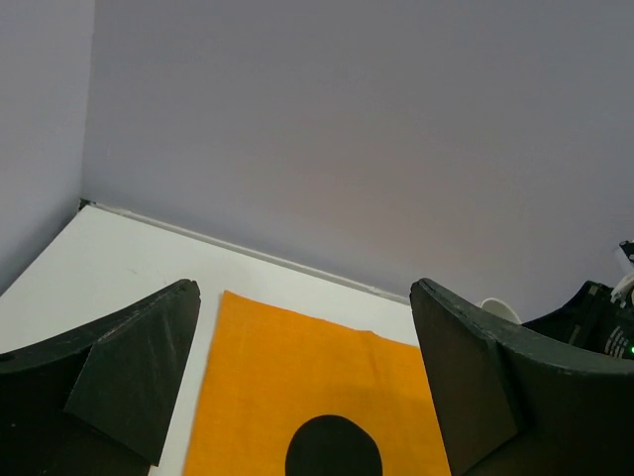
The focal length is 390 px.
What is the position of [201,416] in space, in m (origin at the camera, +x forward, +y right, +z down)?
(0.481, -0.148, 0.215)

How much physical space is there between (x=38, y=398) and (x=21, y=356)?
0.053 ft

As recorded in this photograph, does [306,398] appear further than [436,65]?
No

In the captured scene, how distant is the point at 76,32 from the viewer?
20.86 inches

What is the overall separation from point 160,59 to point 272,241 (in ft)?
1.240

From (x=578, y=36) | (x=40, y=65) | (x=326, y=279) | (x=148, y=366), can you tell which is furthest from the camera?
(x=326, y=279)

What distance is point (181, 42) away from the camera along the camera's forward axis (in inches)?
22.93

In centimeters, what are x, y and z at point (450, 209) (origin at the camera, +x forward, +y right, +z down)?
(76.3, 25.7, -6.7)

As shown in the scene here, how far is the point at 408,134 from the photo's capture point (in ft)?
2.207

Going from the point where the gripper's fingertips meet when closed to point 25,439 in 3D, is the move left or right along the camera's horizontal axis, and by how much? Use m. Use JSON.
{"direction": "left", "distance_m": 0.044}

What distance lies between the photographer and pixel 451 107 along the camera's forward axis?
2.119ft

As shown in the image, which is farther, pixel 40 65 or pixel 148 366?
pixel 40 65

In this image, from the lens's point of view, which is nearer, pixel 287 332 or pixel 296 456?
pixel 296 456

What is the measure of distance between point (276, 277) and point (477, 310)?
66.8 centimetres

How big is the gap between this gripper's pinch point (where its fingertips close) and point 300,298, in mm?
595

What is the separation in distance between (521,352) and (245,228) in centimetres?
73.2

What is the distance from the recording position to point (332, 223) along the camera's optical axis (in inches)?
30.61

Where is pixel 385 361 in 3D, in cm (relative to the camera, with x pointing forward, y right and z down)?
(69.0, 11.8, 21.0)

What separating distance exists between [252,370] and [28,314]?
300 millimetres

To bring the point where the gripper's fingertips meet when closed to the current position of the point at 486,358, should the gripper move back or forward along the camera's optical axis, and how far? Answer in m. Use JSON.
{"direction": "back", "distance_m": 0.064}

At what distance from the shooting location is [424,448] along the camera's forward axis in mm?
571

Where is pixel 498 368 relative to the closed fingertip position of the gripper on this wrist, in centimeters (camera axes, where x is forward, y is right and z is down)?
(-7.0, 4.3, 1.0)

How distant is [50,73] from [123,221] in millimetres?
274

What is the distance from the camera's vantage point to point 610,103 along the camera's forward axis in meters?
0.645

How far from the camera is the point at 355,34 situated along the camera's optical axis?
579 millimetres

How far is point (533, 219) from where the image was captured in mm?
780

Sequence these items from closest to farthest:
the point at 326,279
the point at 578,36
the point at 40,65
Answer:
the point at 40,65, the point at 578,36, the point at 326,279
